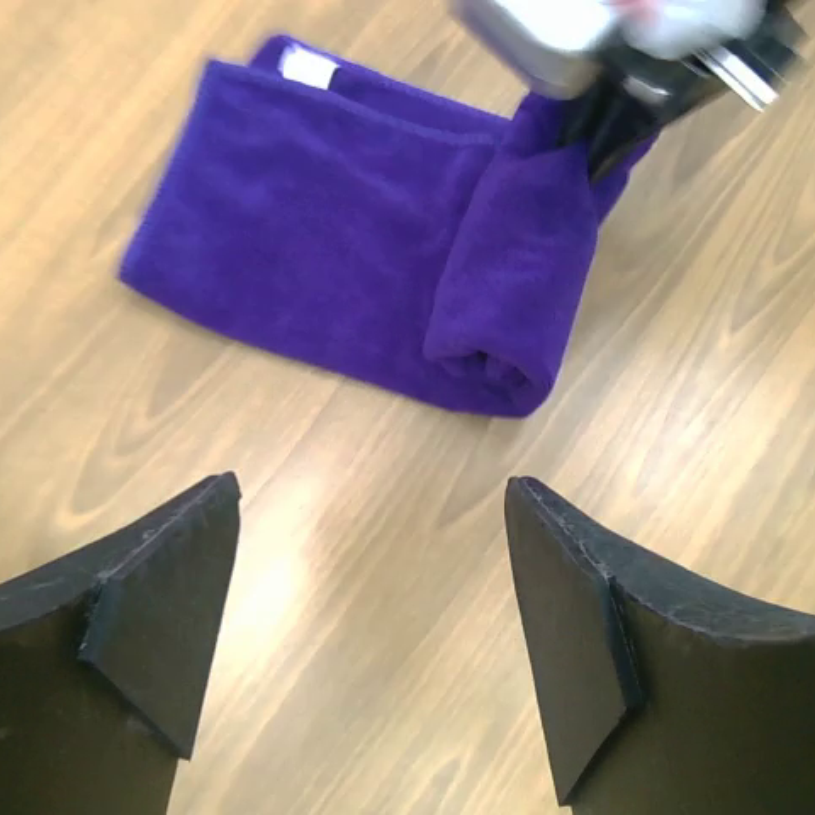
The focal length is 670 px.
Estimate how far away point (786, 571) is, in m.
0.319
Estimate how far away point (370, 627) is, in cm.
31.0
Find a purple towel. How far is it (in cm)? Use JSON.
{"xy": [367, 228], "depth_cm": 33.3}
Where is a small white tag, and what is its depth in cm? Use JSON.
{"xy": [303, 67], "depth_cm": 34.6}
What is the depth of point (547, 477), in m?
0.322
